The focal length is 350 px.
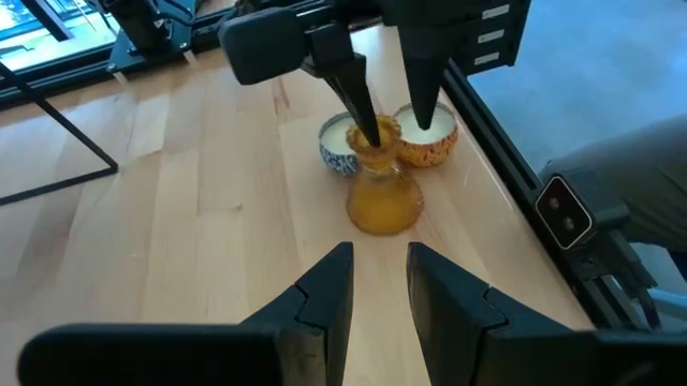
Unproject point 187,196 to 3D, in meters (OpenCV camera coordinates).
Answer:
(-0.166, 0.000, 0.360)

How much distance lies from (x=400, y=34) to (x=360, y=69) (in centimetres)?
6.6

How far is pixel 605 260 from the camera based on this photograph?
0.23 meters

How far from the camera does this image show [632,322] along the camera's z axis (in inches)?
8.90

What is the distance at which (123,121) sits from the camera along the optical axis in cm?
45.5

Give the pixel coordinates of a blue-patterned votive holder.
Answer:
(340,149)

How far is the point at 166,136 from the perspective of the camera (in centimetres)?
42.3

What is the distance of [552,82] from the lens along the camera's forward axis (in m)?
1.51

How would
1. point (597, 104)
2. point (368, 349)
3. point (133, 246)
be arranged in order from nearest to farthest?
point (368, 349)
point (133, 246)
point (597, 104)

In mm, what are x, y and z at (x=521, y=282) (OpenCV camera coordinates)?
(129, 64, 256)

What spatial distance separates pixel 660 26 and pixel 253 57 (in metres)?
2.21

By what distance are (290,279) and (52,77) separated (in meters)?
0.53

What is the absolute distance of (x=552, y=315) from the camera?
0.24 m

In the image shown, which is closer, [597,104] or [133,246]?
[133,246]

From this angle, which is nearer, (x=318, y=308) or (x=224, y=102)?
(x=318, y=308)

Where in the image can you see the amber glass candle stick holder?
(381, 192)

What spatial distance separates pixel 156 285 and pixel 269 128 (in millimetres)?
200

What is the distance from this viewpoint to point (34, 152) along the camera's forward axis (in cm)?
45.0

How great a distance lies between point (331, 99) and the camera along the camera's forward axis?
1.345 ft
